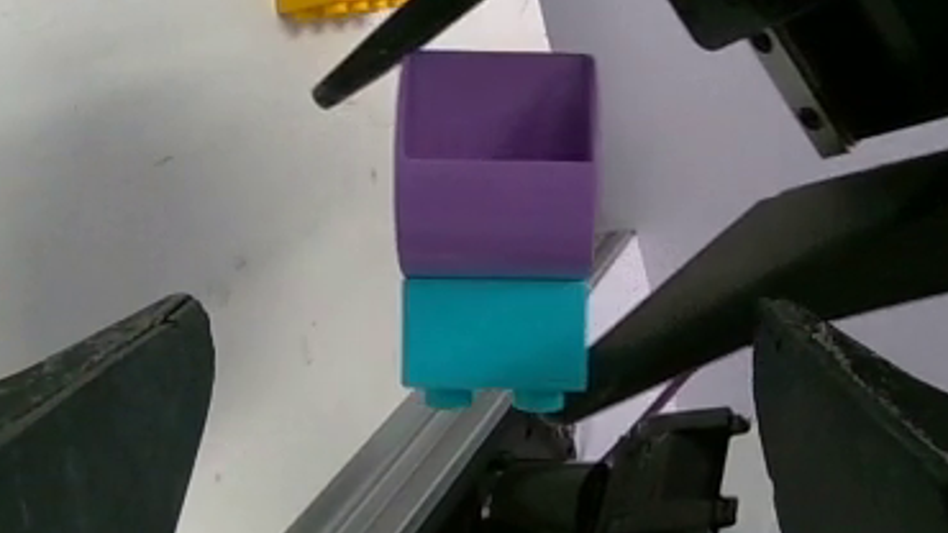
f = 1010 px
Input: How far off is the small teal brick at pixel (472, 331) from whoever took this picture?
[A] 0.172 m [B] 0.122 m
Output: [A]
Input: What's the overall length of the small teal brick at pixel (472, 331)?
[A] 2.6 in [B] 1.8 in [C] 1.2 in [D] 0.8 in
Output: [C]
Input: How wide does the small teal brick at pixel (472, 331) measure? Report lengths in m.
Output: 0.019 m.
